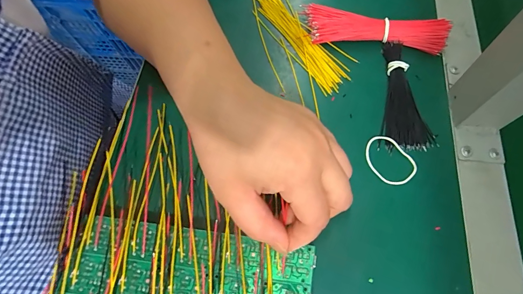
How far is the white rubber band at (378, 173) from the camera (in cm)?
26.0
